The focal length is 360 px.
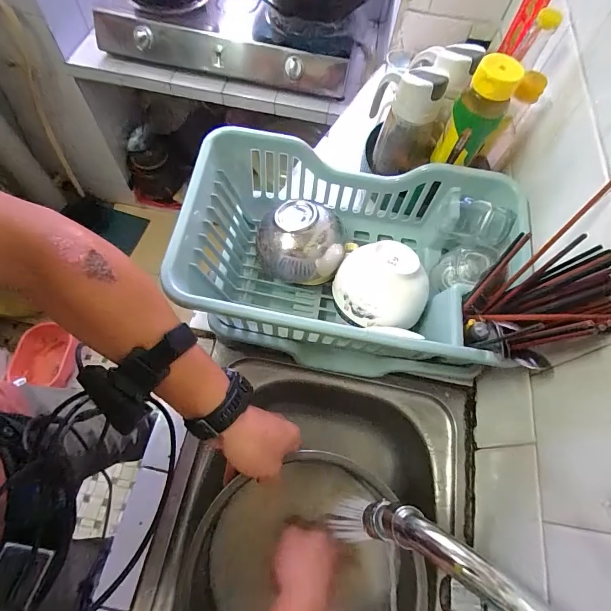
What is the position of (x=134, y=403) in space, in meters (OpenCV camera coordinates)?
(-0.156, 0.089, 0.326)

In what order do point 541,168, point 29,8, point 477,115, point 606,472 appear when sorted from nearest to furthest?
point 606,472 → point 477,115 → point 541,168 → point 29,8

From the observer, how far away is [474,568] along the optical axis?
0.602ft

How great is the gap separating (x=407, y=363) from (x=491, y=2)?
2.844 feet

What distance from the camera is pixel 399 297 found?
0.459 m

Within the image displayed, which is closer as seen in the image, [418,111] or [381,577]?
[381,577]

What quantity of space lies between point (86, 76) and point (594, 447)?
1376 mm

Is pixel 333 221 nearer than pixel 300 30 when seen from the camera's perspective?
Yes

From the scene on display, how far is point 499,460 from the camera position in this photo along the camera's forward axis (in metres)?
0.483

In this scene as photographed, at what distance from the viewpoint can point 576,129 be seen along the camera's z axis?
1.572 feet

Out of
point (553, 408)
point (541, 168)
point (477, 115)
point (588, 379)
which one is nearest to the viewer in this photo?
point (588, 379)

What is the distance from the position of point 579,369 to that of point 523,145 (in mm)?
365

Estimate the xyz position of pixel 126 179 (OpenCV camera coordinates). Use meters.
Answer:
(-0.705, -0.496, 1.410)

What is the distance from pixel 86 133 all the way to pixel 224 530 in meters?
1.341

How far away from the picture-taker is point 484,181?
48.6 cm

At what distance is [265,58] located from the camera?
941mm

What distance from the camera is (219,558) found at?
0.434 m

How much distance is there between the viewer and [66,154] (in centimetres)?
129.8

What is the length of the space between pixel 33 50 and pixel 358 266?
3.842 ft

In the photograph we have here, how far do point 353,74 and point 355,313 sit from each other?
1.022 metres

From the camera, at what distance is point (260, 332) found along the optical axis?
494mm

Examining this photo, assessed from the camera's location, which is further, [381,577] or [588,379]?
[381,577]

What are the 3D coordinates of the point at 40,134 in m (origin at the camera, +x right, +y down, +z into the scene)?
(-0.913, -0.591, 1.232)
